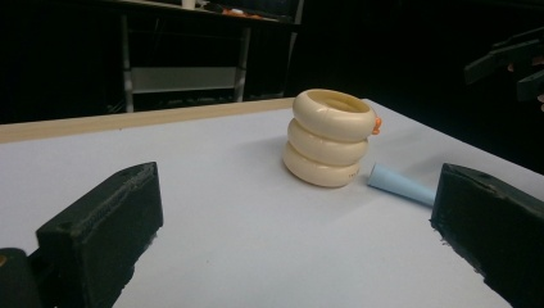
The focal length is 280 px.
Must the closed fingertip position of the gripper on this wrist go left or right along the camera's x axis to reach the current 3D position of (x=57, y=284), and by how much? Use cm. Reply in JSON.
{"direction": "left", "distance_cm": 5.2}

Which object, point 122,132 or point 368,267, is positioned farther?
point 122,132

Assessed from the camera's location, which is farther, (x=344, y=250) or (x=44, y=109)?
(x=44, y=109)

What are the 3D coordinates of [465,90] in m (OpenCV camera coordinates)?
(0.797, -0.263, 1.141)

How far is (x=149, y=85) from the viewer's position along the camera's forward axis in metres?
1.608

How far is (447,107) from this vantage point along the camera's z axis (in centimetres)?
120.0

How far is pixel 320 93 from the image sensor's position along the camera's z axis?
1.211 feet

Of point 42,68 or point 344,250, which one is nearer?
point 344,250

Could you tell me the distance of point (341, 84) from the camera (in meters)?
1.609

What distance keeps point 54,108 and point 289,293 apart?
1493 mm

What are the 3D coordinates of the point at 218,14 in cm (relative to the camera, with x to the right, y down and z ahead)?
(-21.3, -55.8, 111.0)

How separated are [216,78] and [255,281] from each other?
1750mm

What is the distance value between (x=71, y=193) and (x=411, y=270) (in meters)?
0.330

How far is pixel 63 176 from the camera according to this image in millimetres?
282

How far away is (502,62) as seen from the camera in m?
0.354

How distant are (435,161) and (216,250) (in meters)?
0.411

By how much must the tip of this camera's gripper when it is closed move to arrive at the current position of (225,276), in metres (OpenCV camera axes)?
(-0.047, 0.089, 0.105)

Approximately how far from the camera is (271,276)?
0.743 feet

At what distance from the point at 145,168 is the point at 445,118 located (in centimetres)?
139.3

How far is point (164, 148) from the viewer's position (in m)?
0.361

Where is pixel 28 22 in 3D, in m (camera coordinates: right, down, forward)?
(-0.941, -0.510, 1.073)

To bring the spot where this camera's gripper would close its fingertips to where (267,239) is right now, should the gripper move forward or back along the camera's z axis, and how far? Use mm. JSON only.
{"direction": "forward", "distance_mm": 146}

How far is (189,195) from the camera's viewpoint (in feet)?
0.957

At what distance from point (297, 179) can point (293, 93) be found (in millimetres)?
1498

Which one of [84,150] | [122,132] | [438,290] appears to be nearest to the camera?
[438,290]

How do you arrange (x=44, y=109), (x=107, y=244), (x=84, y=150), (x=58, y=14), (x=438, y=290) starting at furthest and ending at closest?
(x=44, y=109) → (x=58, y=14) → (x=84, y=150) → (x=438, y=290) → (x=107, y=244)

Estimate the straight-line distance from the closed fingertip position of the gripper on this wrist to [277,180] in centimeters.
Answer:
23.2
